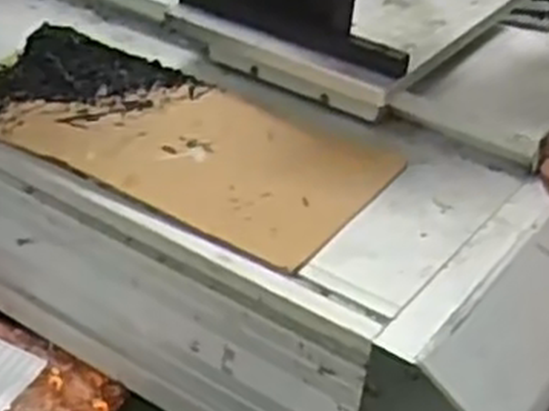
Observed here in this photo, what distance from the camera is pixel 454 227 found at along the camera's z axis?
494 millimetres

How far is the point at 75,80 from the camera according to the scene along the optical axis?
0.56 metres

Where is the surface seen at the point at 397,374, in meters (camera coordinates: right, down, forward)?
(0.053, 0.073, 0.422)

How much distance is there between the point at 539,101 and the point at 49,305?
0.30 meters

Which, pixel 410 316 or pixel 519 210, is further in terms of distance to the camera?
pixel 519 210

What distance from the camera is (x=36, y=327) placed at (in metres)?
0.58

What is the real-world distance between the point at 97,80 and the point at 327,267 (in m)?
0.20

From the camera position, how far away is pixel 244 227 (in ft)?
1.56

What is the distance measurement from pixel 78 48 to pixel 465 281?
270 mm

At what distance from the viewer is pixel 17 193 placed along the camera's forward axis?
528 mm

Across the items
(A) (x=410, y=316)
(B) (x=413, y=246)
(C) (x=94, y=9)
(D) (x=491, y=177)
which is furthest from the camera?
(C) (x=94, y=9)

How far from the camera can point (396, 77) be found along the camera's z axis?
21.00 inches

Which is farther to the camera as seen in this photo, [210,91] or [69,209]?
[210,91]

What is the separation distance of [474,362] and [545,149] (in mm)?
159

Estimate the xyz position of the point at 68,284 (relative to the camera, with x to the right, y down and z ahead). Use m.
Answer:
(-0.115, 0.044, 0.540)

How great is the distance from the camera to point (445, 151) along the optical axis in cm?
55.7

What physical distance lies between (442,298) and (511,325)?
0.113ft

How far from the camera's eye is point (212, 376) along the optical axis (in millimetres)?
500

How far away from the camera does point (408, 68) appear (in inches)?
21.60

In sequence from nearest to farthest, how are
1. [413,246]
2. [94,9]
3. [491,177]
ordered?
[413,246], [491,177], [94,9]

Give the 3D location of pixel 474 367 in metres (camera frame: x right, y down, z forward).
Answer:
(0.086, 0.070, 0.425)

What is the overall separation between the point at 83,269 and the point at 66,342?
0.07 m

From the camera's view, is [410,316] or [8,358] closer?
[410,316]
